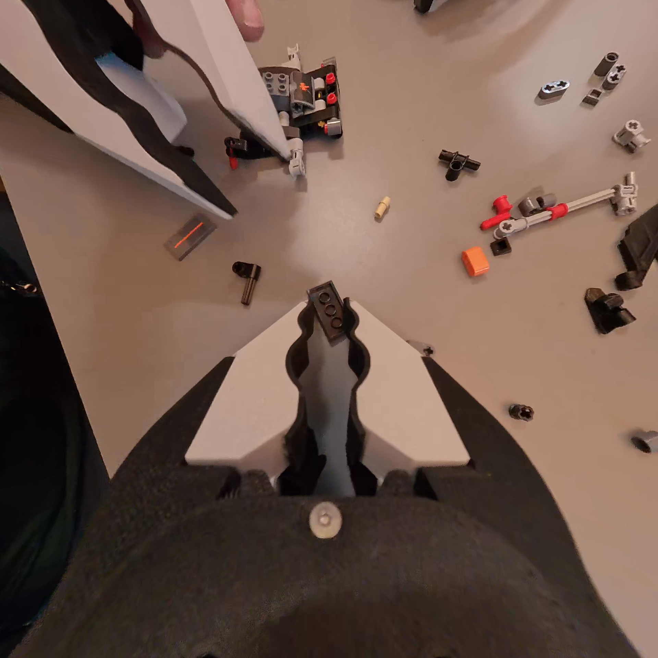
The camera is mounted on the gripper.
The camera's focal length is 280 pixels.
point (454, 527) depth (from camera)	1.9 in
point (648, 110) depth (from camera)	6.3 in
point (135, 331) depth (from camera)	6.7 in
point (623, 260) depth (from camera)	5.7 in
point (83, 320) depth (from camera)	6.9 in
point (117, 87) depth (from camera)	4.4 in
